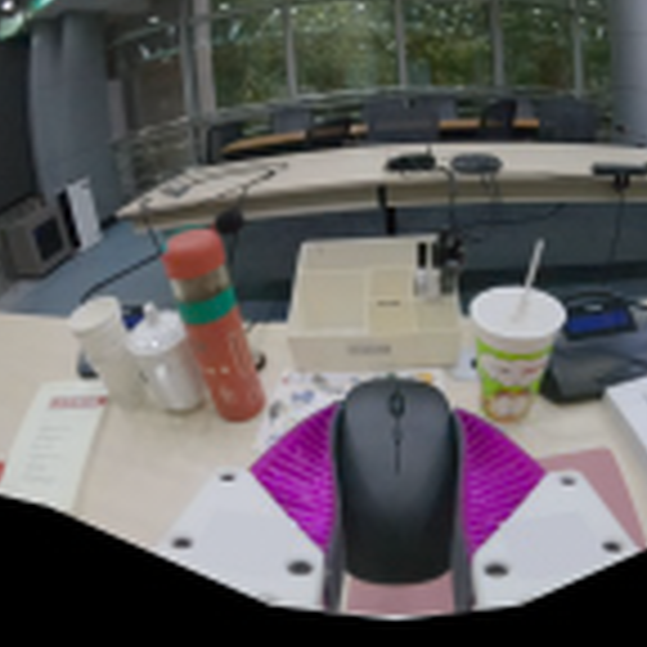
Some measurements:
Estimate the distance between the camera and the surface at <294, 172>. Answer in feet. Roughly 5.6 feet from the viewpoint.
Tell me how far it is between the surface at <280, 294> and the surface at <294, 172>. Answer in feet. ~2.4 feet
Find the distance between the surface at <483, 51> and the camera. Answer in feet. The camera is 12.8 feet from the surface at <483, 51>.
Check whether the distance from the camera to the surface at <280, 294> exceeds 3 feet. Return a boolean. true
